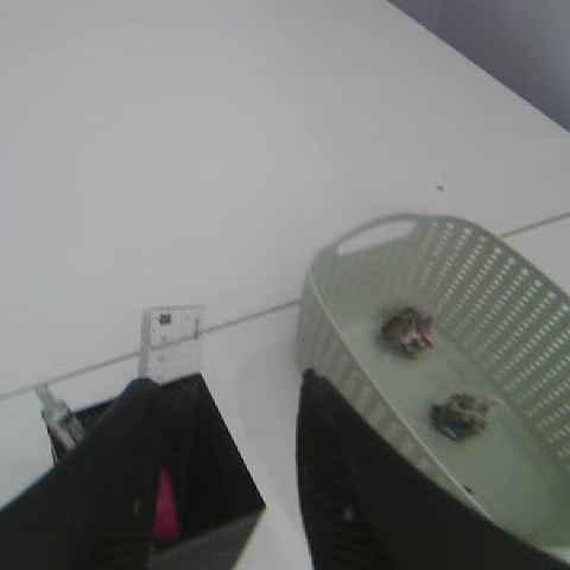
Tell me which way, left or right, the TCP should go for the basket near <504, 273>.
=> Right.
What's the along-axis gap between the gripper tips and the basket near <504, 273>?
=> 10.7 inches.
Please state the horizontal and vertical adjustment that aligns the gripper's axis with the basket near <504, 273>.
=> 7.5 inches to the right, then 3.0 inches down.
